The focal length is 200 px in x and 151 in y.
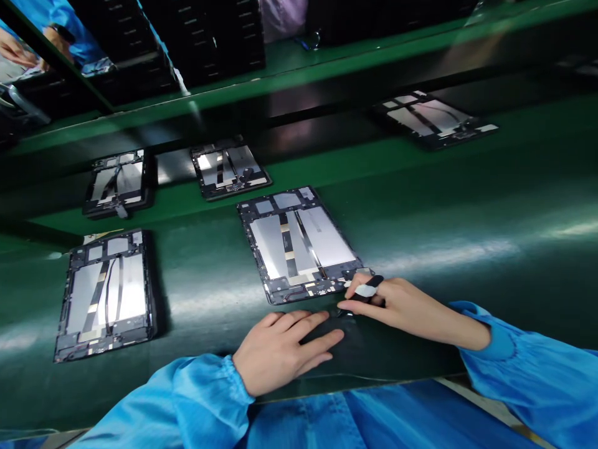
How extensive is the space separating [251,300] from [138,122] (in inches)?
33.86

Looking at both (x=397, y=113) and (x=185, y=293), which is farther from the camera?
(x=397, y=113)

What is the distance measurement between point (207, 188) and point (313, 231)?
0.26 metres

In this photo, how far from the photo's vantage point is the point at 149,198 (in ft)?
1.29

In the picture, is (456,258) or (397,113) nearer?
(456,258)

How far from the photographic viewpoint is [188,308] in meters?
0.29

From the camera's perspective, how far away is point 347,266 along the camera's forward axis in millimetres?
312

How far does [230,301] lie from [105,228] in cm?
36.4

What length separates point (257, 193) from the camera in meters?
0.42

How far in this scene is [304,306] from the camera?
0.30 metres

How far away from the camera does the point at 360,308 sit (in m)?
0.26

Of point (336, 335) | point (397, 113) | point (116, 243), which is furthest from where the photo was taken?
point (397, 113)

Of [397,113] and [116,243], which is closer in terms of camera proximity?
[116,243]

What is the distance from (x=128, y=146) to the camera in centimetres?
62.1

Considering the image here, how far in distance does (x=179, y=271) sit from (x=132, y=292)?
8.1cm

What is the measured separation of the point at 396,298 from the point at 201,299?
27.4cm

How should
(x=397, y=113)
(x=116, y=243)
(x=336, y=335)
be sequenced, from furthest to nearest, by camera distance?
1. (x=397, y=113)
2. (x=116, y=243)
3. (x=336, y=335)

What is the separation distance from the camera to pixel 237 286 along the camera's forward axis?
1.031 feet

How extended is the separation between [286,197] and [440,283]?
29.0 centimetres

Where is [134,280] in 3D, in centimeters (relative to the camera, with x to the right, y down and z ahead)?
(-27.6, 12.7, 28.6)

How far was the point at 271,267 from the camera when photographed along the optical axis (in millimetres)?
311

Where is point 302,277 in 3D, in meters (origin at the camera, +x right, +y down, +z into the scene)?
(0.003, 0.105, 0.302)

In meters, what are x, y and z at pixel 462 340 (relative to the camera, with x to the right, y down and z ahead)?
(0.162, 0.156, 0.240)
